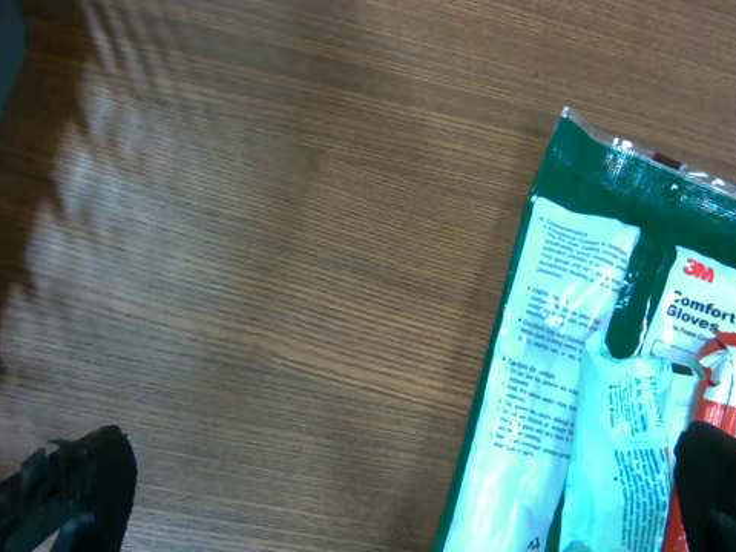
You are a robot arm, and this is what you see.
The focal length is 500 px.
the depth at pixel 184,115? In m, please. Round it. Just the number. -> 0.24
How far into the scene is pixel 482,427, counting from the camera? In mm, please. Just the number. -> 208
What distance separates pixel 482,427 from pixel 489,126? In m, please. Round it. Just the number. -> 0.15
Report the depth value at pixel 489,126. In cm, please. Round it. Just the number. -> 25
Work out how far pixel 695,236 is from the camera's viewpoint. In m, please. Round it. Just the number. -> 0.23
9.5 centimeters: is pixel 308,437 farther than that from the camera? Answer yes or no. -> Yes
